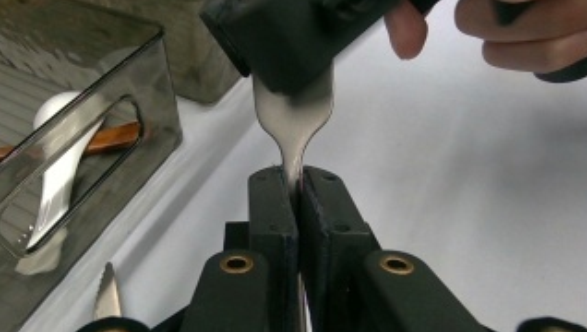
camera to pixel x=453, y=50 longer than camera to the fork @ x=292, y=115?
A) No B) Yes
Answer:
B)
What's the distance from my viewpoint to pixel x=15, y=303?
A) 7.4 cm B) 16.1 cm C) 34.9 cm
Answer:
B)
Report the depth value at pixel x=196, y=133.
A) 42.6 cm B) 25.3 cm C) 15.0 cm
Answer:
B)
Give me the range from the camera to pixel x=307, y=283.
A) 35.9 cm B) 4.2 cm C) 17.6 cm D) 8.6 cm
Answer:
D)
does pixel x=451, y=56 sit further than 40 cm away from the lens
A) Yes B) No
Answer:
B)
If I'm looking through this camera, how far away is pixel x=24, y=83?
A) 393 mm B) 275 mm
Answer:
B)
